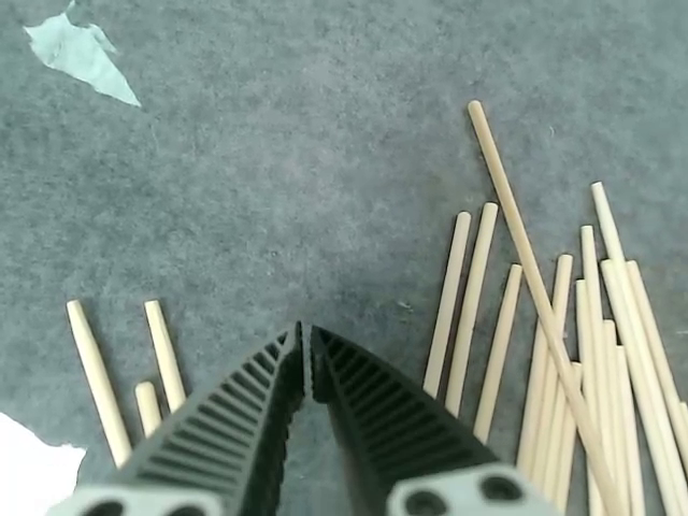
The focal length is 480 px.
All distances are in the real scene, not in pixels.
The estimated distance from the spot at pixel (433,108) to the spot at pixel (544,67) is 62 millimetres.
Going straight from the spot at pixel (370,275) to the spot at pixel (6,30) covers 158 millimetres.
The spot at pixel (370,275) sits 189 millimetres from the camera.
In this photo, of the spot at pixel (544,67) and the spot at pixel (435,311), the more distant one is the spot at pixel (544,67).
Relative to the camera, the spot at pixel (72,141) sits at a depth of 170 millimetres.
